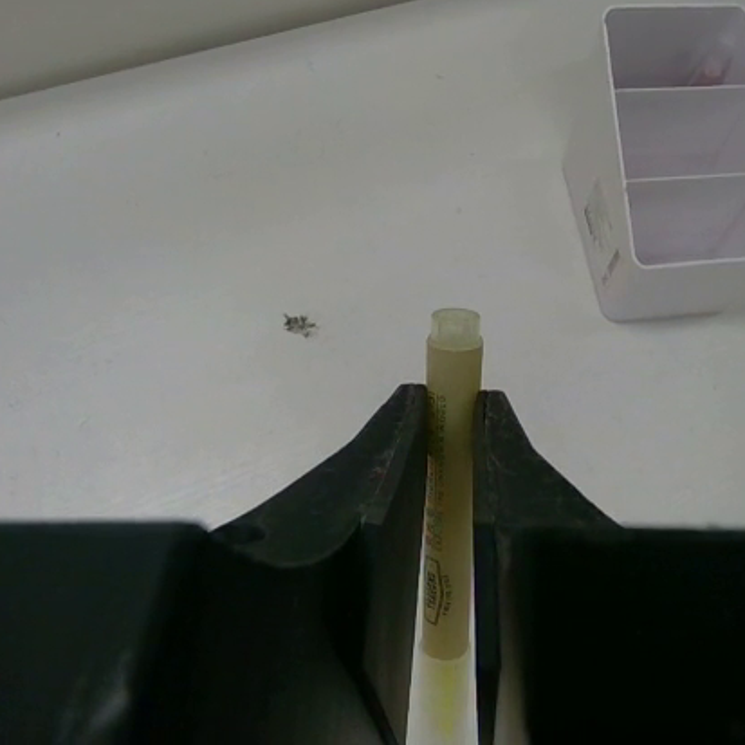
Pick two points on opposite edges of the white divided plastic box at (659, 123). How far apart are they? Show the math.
Physical size ≈ 19.2 cm
Endpoints: (645, 7), (683, 313)
Size in pixels = √((683 - 645)² + (313 - 7)²) = 308 px
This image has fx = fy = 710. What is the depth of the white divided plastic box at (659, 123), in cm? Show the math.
Depth = focal length × physical size / size in pixels = 710 × 19.2 / 308 = 44.3 cm
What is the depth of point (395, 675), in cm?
9.5
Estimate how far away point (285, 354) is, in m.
0.437
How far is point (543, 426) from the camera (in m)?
0.431
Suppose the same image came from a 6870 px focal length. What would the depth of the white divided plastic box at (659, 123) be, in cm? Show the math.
Depth = focal length × physical size / size in pixels = 6870 × 19.2 / 308 = 428.3 cm
